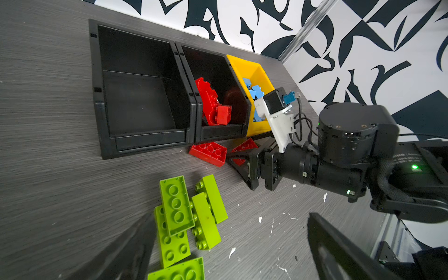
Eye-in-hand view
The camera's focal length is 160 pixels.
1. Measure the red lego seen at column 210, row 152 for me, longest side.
2.4 inches
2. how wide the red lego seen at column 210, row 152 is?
1.4 inches
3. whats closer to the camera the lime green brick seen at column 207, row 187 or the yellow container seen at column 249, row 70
The lime green brick
